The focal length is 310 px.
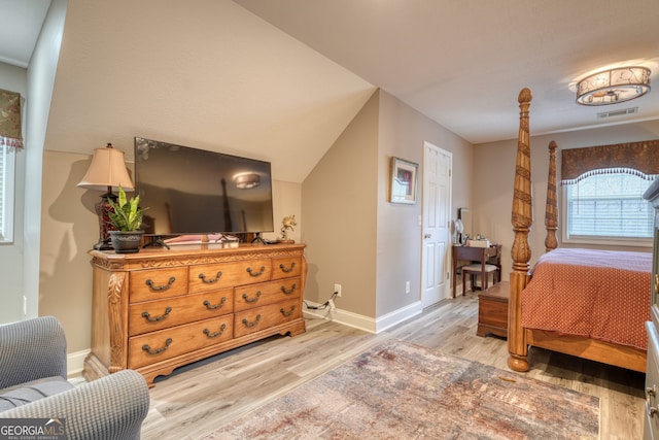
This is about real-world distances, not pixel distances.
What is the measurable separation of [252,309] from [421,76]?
2.50 meters

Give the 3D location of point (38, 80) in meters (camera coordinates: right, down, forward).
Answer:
(-2.11, -1.01, 2.25)

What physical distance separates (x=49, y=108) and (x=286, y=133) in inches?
67.6

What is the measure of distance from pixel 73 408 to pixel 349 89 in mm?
2843

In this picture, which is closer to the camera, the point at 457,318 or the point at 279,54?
the point at 279,54

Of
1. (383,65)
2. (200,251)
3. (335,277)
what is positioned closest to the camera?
(200,251)

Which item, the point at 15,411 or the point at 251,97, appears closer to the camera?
the point at 15,411

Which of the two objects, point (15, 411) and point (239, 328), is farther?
point (239, 328)

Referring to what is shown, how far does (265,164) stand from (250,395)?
197cm

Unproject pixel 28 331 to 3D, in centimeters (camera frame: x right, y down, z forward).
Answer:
(-118, 44, 122)

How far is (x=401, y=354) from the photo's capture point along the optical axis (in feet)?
8.17

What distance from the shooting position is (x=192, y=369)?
87.6 inches

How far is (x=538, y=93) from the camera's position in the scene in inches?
122

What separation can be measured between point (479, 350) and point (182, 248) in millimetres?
2537

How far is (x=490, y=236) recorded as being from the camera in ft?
16.3

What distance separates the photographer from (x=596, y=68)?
259 cm

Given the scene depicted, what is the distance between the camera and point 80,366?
2.16 meters

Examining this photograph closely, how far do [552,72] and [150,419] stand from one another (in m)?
3.85

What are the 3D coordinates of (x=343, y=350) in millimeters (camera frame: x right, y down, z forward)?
(115, 1082, 2574)

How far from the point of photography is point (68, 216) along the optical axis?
83.4 inches

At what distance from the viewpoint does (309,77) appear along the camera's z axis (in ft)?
8.53

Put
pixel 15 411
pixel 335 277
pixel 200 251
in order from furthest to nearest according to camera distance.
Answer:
pixel 335 277 > pixel 200 251 > pixel 15 411

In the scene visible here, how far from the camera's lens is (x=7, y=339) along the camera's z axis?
1.17 m
